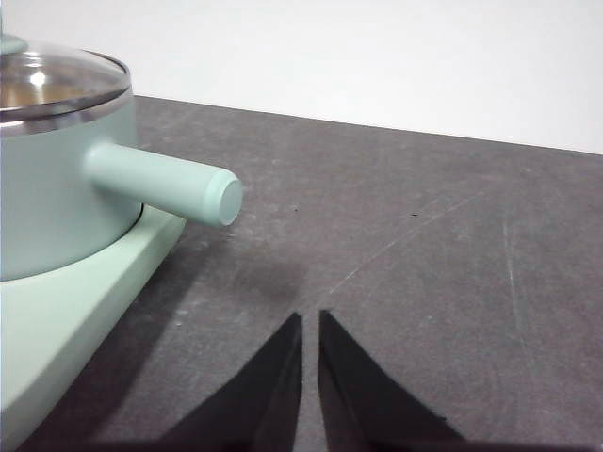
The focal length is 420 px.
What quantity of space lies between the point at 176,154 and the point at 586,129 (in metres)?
0.635

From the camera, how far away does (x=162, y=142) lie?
0.566 meters

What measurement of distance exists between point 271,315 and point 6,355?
0.526 feet

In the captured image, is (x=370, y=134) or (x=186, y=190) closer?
(x=186, y=190)

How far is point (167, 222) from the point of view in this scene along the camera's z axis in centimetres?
30.0

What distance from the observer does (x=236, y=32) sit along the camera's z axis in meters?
0.669

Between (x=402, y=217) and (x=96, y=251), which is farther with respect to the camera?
(x=402, y=217)

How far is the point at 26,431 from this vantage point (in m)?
0.186

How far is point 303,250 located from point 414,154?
0.311m

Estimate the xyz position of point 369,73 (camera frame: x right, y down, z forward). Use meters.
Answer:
(0.097, -0.241, 0.679)

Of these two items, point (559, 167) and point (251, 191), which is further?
point (559, 167)

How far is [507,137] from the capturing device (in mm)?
707

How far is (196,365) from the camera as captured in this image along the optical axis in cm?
26.4

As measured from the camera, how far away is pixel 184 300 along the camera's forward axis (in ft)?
1.024

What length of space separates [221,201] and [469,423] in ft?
0.625

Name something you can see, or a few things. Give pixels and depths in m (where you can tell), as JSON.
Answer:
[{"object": "lid", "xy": [57, 85]}, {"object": "small steamer", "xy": [52, 180], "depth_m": 0.221}]

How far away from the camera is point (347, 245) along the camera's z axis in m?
0.397

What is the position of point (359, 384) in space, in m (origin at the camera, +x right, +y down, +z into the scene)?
(0.010, 0.031, 0.082)
